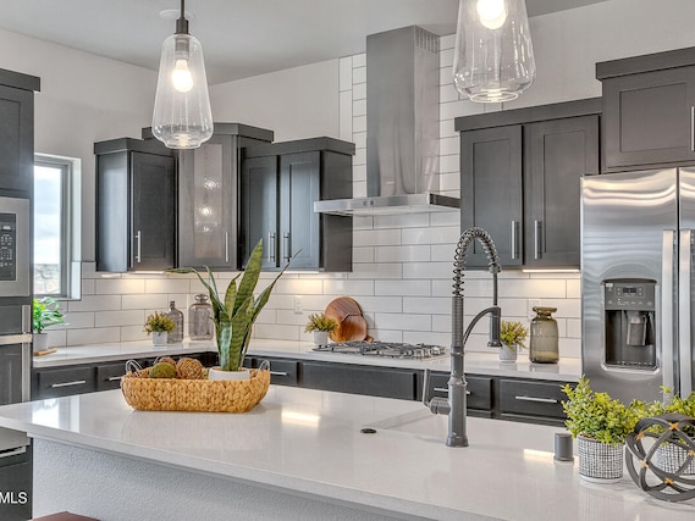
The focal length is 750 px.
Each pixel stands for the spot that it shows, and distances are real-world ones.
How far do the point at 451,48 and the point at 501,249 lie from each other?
137 centimetres

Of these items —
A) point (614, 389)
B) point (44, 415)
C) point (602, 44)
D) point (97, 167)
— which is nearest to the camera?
point (44, 415)

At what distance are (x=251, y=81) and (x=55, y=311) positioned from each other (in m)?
2.26

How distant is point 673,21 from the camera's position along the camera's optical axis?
398cm

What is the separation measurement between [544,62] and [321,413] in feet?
9.13

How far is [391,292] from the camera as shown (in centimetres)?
490

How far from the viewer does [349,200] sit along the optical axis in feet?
14.8

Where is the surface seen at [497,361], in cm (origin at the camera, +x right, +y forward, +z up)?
(81, 408, -55)

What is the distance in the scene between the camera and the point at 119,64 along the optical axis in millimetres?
5340

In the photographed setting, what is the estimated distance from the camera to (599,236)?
3.40 meters

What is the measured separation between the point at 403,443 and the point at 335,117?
136 inches

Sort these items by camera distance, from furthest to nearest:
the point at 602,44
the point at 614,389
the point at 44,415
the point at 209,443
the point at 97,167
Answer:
the point at 97,167 → the point at 602,44 → the point at 614,389 → the point at 44,415 → the point at 209,443

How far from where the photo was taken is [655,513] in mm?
1483

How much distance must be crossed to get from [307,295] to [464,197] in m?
1.50

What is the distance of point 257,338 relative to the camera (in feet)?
18.0

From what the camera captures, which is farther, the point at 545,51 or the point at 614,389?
the point at 545,51

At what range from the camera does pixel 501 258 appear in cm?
416

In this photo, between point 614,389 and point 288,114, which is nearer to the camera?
point 614,389

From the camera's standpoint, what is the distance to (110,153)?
504cm

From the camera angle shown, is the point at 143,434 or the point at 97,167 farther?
the point at 97,167

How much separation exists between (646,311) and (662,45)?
61.6 inches

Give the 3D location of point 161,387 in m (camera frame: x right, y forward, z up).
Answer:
(-0.62, 2.48, -0.42)

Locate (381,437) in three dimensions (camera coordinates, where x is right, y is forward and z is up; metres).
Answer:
(0.10, 2.15, -0.51)
